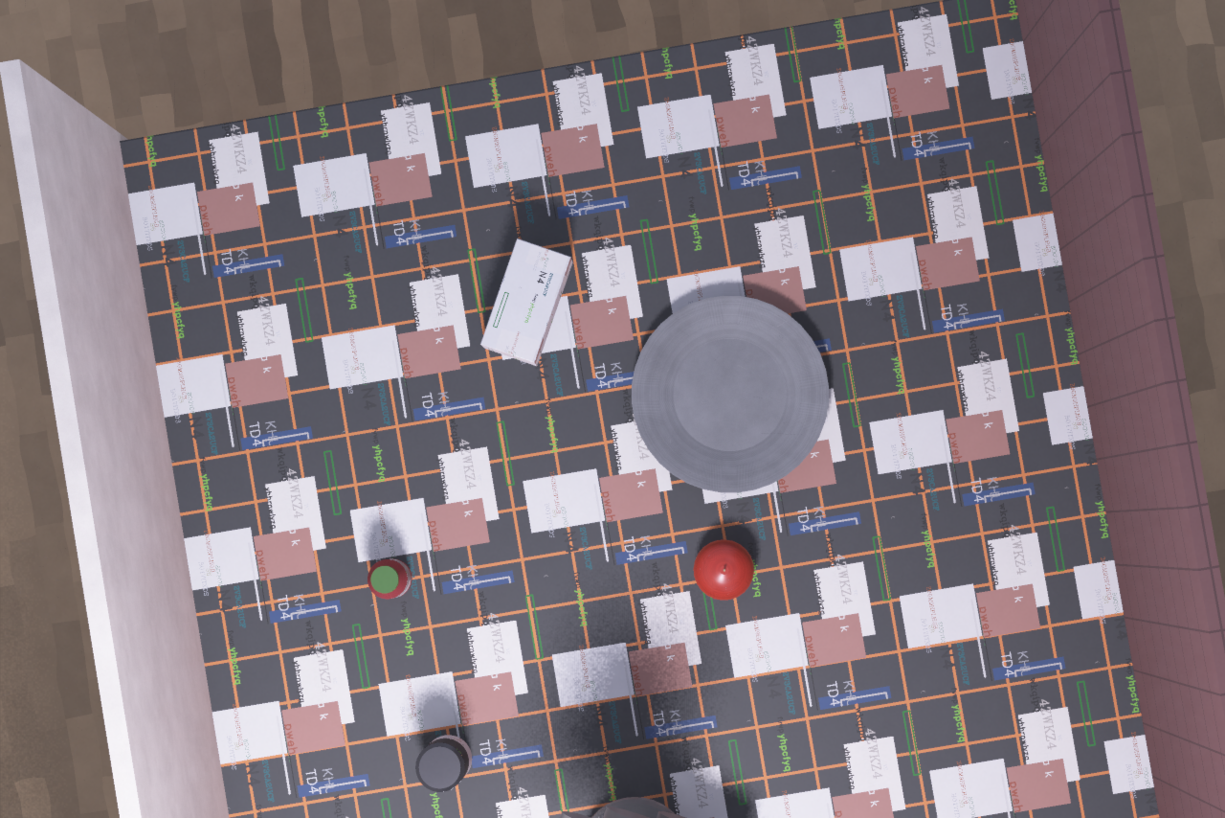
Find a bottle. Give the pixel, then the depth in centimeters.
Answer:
(389,579), 330.3 centimeters

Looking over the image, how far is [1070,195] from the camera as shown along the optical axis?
3.26 meters

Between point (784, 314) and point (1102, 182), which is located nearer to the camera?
point (1102, 182)

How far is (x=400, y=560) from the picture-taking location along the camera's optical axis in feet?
11.15

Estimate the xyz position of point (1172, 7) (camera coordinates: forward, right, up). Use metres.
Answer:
(4.146, 0.768, 0.550)

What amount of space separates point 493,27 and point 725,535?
1.05 m

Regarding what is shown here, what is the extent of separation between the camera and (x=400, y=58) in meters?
4.16

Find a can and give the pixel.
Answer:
(443, 763)

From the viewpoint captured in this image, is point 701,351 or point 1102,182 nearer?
point 1102,182

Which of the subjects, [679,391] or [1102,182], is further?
[679,391]

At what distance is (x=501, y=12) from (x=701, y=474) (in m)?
1.02

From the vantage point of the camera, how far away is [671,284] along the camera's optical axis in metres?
3.41

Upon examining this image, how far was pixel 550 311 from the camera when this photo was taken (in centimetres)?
333.9

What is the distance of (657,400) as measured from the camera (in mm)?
3394

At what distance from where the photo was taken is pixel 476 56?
4160 millimetres

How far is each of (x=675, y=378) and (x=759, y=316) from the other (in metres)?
0.12

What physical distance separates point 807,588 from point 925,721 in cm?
19.9

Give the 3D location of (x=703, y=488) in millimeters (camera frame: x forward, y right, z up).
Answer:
(3377, 102, -88)

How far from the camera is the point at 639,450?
3.40 metres
